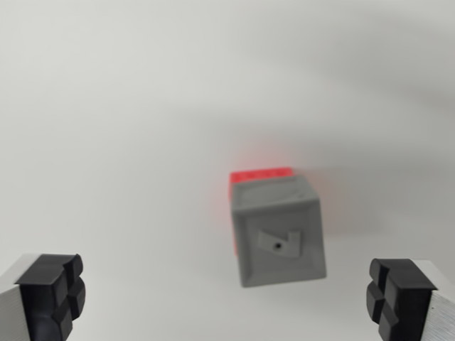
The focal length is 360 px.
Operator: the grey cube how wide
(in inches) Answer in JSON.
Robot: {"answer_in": 2.1}
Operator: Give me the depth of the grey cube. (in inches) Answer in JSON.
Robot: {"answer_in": 8.5}
